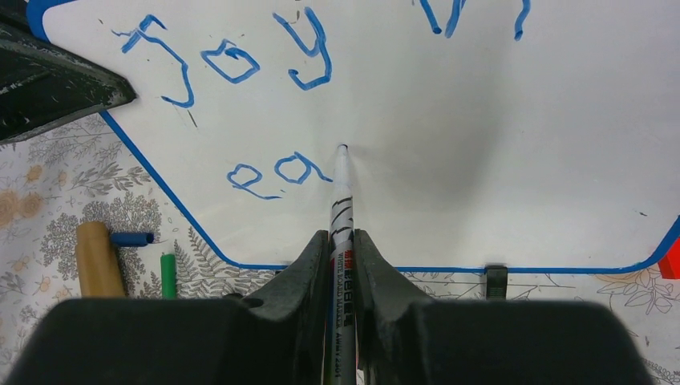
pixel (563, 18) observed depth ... 0.121 m.
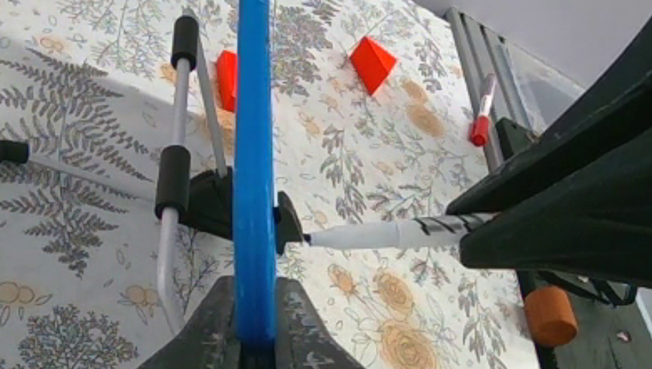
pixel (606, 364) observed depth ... 0.513 m.
